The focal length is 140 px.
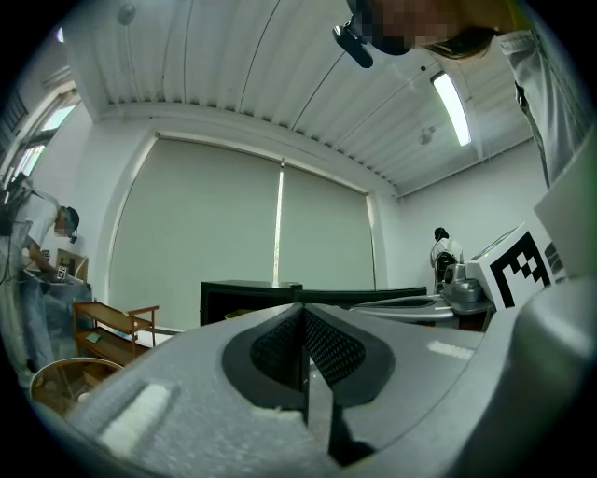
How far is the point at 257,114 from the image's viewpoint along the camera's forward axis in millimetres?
1398

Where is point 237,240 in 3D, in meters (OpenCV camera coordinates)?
(-0.635, 0.037, 1.377)

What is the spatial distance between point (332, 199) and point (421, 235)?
210.9 centimetres

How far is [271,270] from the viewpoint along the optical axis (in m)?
1.483

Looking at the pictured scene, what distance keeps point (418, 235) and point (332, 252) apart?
83.53 inches

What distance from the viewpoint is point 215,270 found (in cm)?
122.2

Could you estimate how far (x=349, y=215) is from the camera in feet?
7.283

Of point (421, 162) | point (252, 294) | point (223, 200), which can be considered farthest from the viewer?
point (421, 162)

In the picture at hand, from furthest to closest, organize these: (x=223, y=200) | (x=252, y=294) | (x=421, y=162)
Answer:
1. (x=421, y=162)
2. (x=223, y=200)
3. (x=252, y=294)

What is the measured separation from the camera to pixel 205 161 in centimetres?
135.0

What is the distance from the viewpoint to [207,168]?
135.0cm

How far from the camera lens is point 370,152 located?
1.944 meters

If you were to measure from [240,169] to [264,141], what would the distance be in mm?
490

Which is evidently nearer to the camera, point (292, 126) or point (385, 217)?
point (292, 126)

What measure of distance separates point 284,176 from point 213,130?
1080mm

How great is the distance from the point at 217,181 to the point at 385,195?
2.970 meters

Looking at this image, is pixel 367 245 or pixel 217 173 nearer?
pixel 217 173

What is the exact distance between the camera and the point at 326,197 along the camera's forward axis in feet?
6.744

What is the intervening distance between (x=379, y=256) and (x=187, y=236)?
8.957 feet

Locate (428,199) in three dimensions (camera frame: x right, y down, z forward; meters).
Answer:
(2.712, -0.786, 2.293)

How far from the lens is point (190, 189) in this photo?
48.44 inches

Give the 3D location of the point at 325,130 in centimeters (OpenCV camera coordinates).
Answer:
(35.2, -145.5, 164.0)
